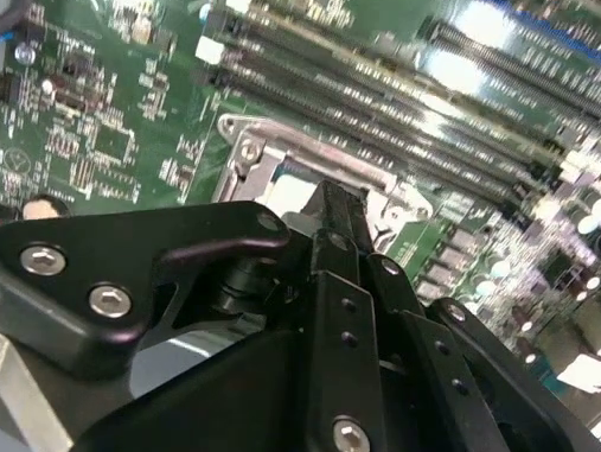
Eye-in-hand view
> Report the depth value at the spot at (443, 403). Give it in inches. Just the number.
3.0
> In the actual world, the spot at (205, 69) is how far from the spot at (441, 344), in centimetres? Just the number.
13.3
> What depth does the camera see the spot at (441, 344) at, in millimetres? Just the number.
94
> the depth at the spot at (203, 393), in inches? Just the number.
2.7
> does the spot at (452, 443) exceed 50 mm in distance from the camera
Yes.
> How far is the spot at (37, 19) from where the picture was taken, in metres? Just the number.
0.189
